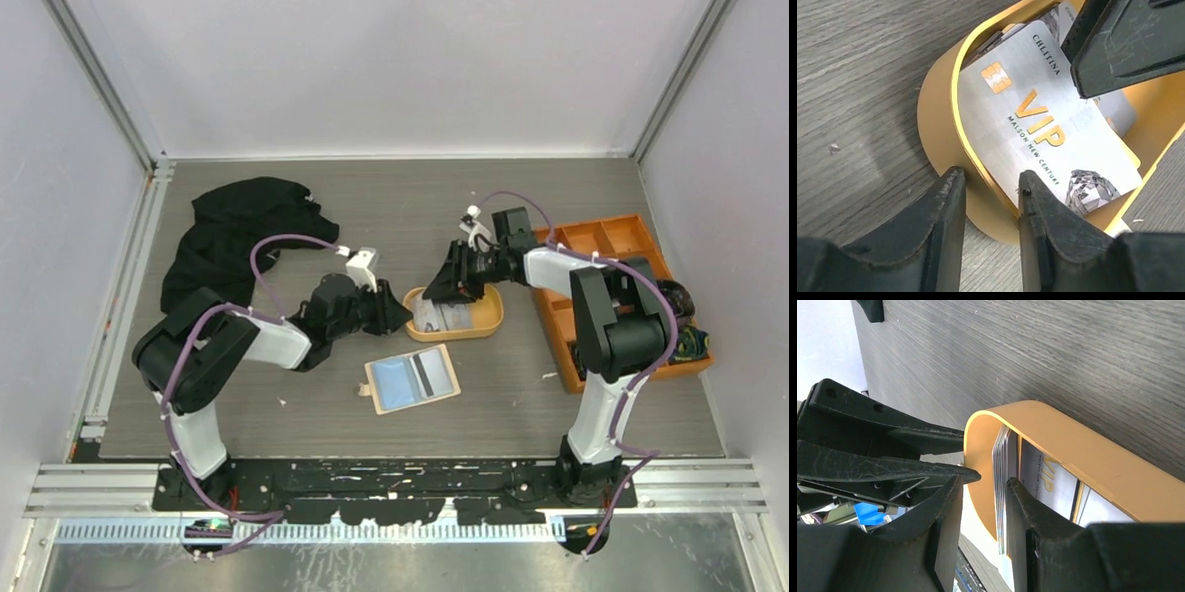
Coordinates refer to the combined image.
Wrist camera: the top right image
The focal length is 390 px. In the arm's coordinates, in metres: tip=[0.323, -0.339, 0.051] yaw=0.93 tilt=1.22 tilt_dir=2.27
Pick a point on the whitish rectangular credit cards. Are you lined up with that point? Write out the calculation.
Whitish rectangular credit cards: pixel (1048, 128)
Spot straight below the gripper: (990, 177)
Offset right in the image ≈ 0.021 m
Offset up in the image ≈ 0.021 m
Image right, in the arm's axes = (cos(yaw), sin(yaw)) = (cos(0.93), sin(0.93)) = (0.598, 0.802)
Image up, in the arm's axes = (-sin(yaw), cos(yaw)) = (-0.802, 0.598)
Move = offset right · image right + offset up · image up = 0.021 · (0.598, 0.802) + 0.021 · (-0.802, 0.598) = (-0.004, 0.029) m
Target = tip + move = (0.323, -0.339) + (-0.004, 0.029) = (0.319, -0.310) m
Length of the move = √((-0.004)² + 0.029²) = 0.029 m
Lined up (within 0.02 m)? 0.029 ≥ 0.02, so no
